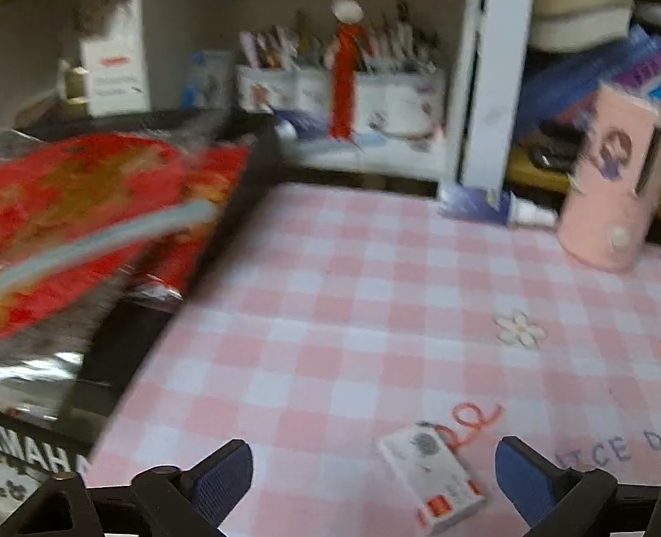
<question>Depth of the surface at column 155, row 43 from the viewer? Roughly is fine.</question>
<answer>519 mm</answer>
<question>Is distance camera to the surface at column 266, row 342 smaller than 100 mm? Reply YES or NO.</question>
<answer>NO</answer>
<question>Distance of the surface at column 430, row 458 relative to the surface at column 619, row 358? Roughly is fine.</question>
<answer>172 mm</answer>
<question>Is the surface at column 59, row 87 farther from the camera than the surface at column 22, row 338, or is it the other way around?</question>
<answer>the surface at column 59, row 87</answer>
<question>Tell me the distance between the camera and the surface at column 430, row 458. Roughly is fine.</question>
<answer>223 mm</answer>
<question>How far is the surface at column 645, row 135 from me, looking through this camera? Roughly is fine.</question>
<answer>292 mm</answer>
